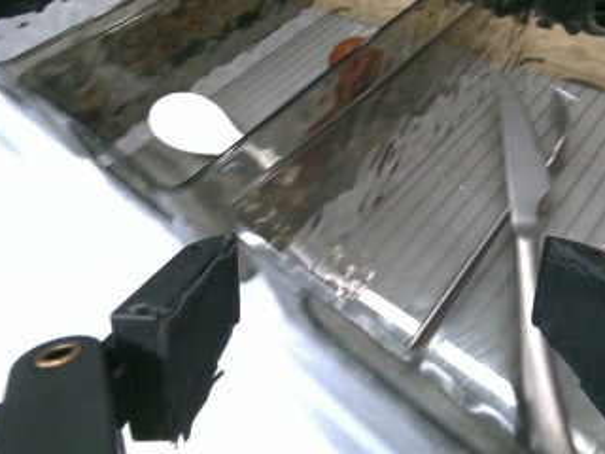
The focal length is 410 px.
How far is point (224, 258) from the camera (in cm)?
8.5
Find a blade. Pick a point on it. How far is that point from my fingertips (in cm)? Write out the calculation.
Where the fingertips would meet: pixel (378, 251), depth: about 11.2 cm
Blade: pixel (524, 171), depth: about 23.3 cm
Ahead = object depth - fingertip depth = 23.3 - 11.2 = 12.1 cm
Right of the fingertips: about 9.3 cm
Down from the fingertips: about -3.8 cm
Total distance = sqrt(ahead^2 + right^2 + down^2) = sqrt(12.1^2 + 9.3^2 + (-3.8)^2) = 15.7 cm
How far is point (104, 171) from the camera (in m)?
0.24
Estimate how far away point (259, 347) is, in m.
0.19
